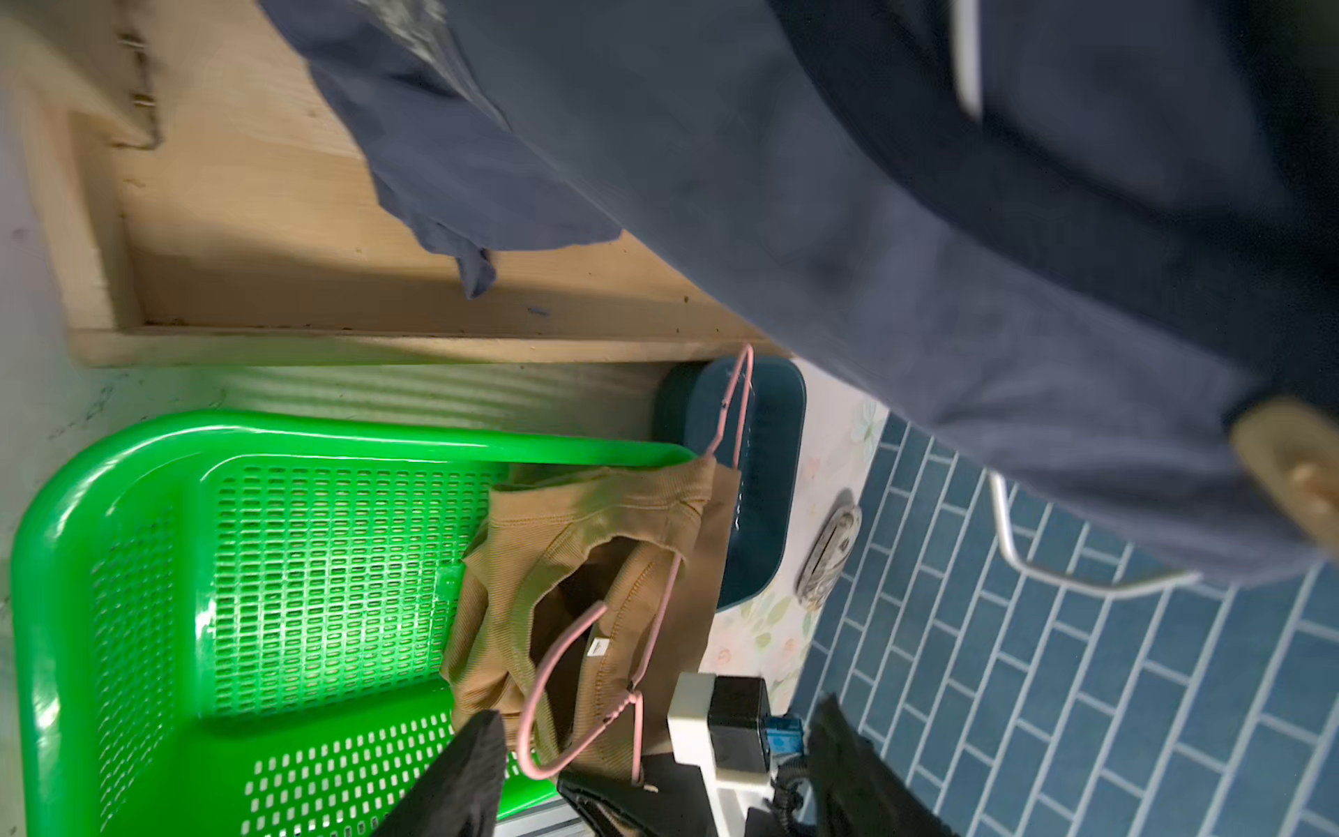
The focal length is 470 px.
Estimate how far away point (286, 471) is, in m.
0.294
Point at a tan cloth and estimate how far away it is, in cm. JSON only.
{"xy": [579, 542], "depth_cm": 30.6}
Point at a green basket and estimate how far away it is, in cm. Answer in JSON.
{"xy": [239, 553], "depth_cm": 29.1}
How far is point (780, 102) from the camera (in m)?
0.106
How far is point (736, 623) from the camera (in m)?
0.631
